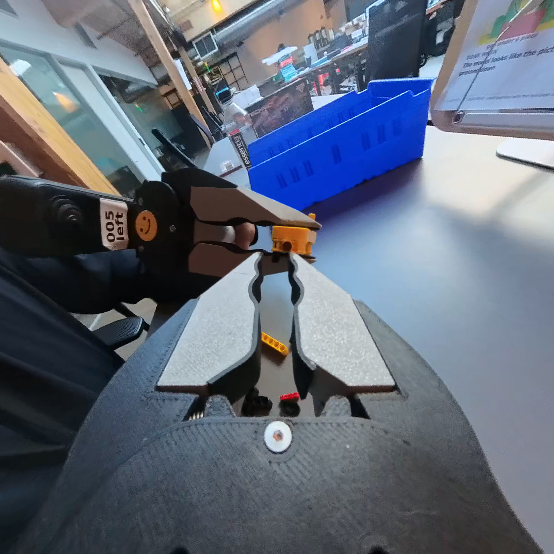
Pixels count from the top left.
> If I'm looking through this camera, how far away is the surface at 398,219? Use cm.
~29.4 cm
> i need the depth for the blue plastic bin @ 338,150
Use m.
~0.352 m
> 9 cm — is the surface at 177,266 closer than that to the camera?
No
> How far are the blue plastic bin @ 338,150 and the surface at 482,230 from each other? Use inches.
~8.6 in
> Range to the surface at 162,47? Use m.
~3.741 m
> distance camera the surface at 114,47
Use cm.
~459.8 cm
